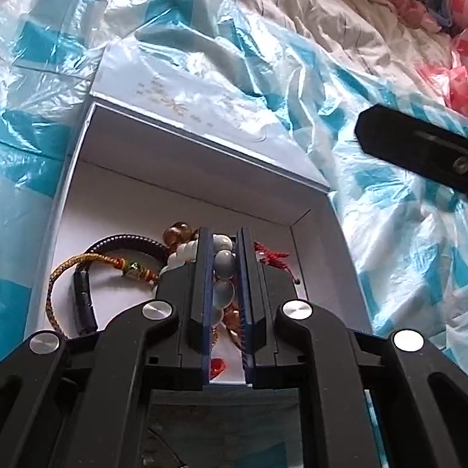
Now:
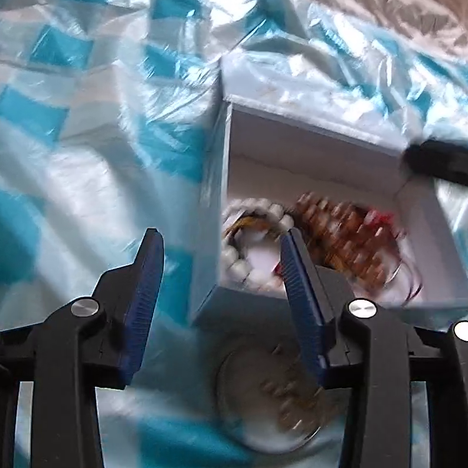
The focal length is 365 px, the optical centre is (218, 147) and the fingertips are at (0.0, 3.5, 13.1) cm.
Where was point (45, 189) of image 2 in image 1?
out of view
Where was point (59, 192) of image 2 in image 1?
out of view
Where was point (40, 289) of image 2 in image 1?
out of view
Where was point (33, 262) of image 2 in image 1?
out of view
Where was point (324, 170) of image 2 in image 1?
[210, 191]
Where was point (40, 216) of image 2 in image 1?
out of view
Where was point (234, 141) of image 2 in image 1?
[88, 146]
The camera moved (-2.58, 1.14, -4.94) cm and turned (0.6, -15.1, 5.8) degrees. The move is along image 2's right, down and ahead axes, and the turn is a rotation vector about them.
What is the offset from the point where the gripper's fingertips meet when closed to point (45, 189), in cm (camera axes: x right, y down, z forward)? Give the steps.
Same point in image 1: out of view, so can't triangulate
Depth by eye ≈ 18.0 cm
Right of the camera ≈ -9.4 cm
Down from the camera ≈ 2.2 cm
Offset = (right, down, depth) − fingertips = (-9.4, 2.2, 18.0) − (0.0, 3.5, 13.1) = (-9.4, -1.3, 4.9) cm
Would the fingertips close on that exact spot? no
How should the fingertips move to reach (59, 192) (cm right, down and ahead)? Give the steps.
Same point in image 1: out of view, so can't triangulate
Depth by eye ≈ 18.6 cm
Right of the camera ≈ -8.7 cm
Down from the camera ≈ 2.5 cm
Offset = (right, down, depth) − fingertips = (-8.7, 2.5, 18.6) − (0.0, 3.5, 13.1) = (-8.7, -1.0, 5.5) cm
Would the fingertips close on that exact spot? no
